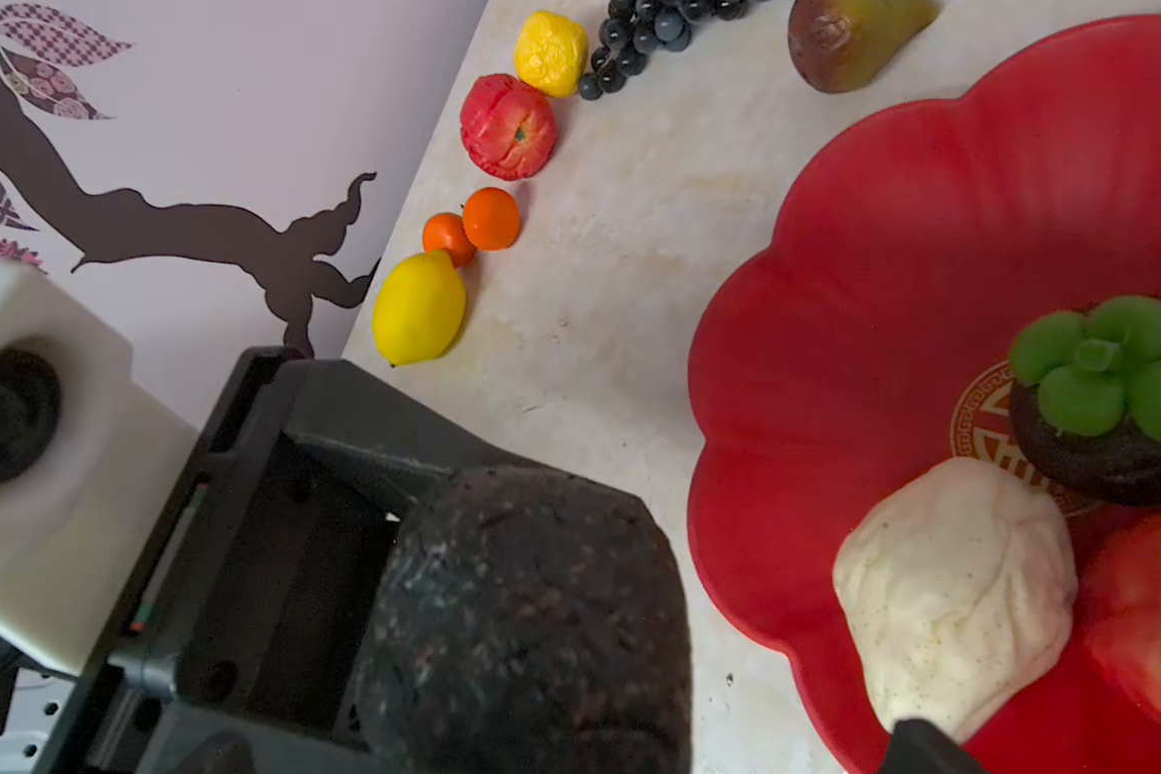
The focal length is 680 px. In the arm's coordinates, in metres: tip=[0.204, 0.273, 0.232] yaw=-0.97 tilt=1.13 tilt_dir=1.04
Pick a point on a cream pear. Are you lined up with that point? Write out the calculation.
Cream pear: at (954, 597)
Going straight down, the gripper lands at: (575, 769)
Offset right in the image ≈ 0.016 m
Offset up in the image ≈ 0.045 m
Image right, in the arm's axes = (cos(yaw), sin(yaw)) = (cos(-0.97), sin(-0.97)) = (0.565, -0.825)
Image up, in the arm's axes = (-sin(yaw), cos(yaw)) = (0.825, 0.565)
Move = offset right × image right + offset up × image up = 0.016 × (0.565, -0.825) + 0.045 × (0.825, 0.565) = (0.046, 0.012) m
New position = tip + move = (0.204, 0.273) + (0.046, 0.012) = (0.250, 0.285) m
Length of the move = √(0.046² + 0.012²) = 0.048 m
Lined up (within 0.02 m)? 0.048 ≥ 0.02, so no
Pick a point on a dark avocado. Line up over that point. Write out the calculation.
Dark avocado: at (529, 639)
Going straight down, the gripper lands at: (575, 769)
Offset right in the image ≈ 0.005 m, ignoring height (the point only appears left of the landing spot because of the viewpoint)
Offset up in the image ≈ 0.014 m
Image right, in the arm's axes = (cos(yaw), sin(yaw)) = (cos(-0.97), sin(-0.97)) = (0.565, -0.825)
Image up, in the arm's axes = (-sin(yaw), cos(yaw)) = (0.825, 0.565)
Move = offset right × image right + offset up × image up = 0.005 × (0.565, -0.825) + 0.014 × (0.825, 0.565) = (0.014, 0.004) m
New position = tip + move = (0.204, 0.273) + (0.014, 0.004) = (0.218, 0.277) m
Length of the move = √(0.014² + 0.004²) = 0.015 m
Already lined up (within 0.02 m)? 0.015 < 0.02, so yes
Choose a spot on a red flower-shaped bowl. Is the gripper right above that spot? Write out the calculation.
Red flower-shaped bowl: at (938, 239)
Going straight down, the gripper lands at: (575, 769)
Offset right in the image ≈ 0.032 m
Offset up in the image ≈ 0.189 m
Image right, in the arm's axes = (cos(yaw), sin(yaw)) = (cos(-0.97), sin(-0.97)) = (0.565, -0.825)
Image up, in the arm's axes = (-sin(yaw), cos(yaw)) = (0.825, 0.565)
Move = offset right × image right + offset up × image up = 0.032 × (0.565, -0.825) + 0.189 × (0.825, 0.565) = (0.174, 0.080) m
New position = tip + move = (0.204, 0.273) + (0.174, 0.080) = (0.378, 0.353) m
Length of the move = √(0.174² + 0.080²) = 0.192 m
Lined up (within 0.02 m)? 0.192 ≥ 0.02, so no
